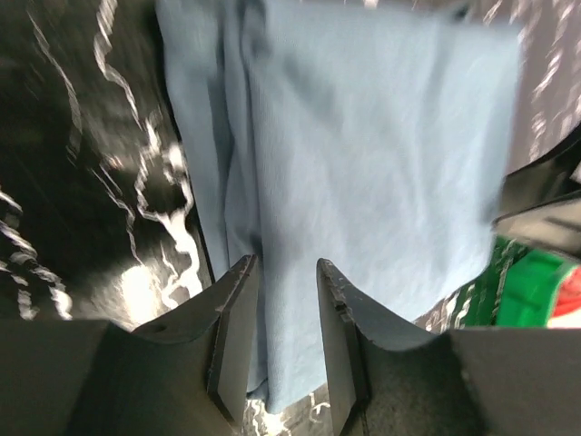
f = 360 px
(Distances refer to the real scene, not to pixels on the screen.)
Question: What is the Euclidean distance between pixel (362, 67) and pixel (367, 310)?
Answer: Best guess: 12.1 cm.

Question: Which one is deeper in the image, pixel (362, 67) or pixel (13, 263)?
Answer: Pixel (362, 67) is the more distant one.

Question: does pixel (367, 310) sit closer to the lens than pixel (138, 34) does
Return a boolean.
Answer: true

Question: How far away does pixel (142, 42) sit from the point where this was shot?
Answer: The depth is 12.8 cm.

